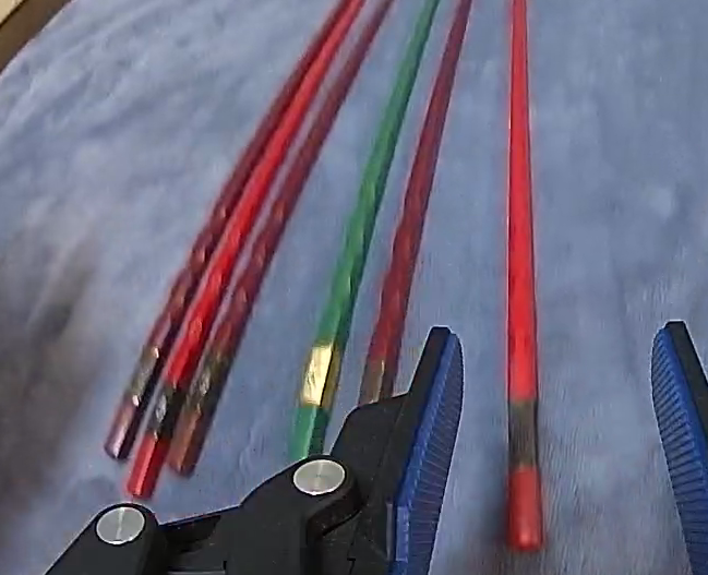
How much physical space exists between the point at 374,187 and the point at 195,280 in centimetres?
7.4

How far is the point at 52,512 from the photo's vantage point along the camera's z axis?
216 mm

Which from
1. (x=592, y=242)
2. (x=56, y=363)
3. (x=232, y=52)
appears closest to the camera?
(x=592, y=242)

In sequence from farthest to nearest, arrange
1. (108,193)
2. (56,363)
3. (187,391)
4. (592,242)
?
(108,193)
(56,363)
(187,391)
(592,242)

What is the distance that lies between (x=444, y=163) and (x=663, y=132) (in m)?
0.08

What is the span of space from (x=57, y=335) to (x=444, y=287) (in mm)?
163

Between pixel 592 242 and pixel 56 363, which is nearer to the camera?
pixel 592 242

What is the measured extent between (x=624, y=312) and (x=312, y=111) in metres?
0.15

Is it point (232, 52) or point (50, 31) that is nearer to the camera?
point (232, 52)

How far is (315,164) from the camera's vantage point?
254 mm

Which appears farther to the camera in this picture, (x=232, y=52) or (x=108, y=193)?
(x=232, y=52)

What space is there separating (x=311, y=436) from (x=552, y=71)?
6.18 inches

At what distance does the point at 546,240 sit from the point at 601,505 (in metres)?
0.08

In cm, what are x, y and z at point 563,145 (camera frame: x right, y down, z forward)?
(7.0, -4.7, 21.6)

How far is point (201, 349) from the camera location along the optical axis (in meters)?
0.23

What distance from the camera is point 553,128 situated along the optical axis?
221 mm

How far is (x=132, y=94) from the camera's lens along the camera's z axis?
0.34m

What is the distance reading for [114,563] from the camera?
75mm

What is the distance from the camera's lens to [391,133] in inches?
9.59

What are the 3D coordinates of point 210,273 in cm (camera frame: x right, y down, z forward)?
(-5.2, -0.4, 23.8)

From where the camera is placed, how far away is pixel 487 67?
0.820 ft

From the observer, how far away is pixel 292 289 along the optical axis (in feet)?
0.74

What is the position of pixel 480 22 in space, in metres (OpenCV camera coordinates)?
(0.050, -0.112, 0.267)
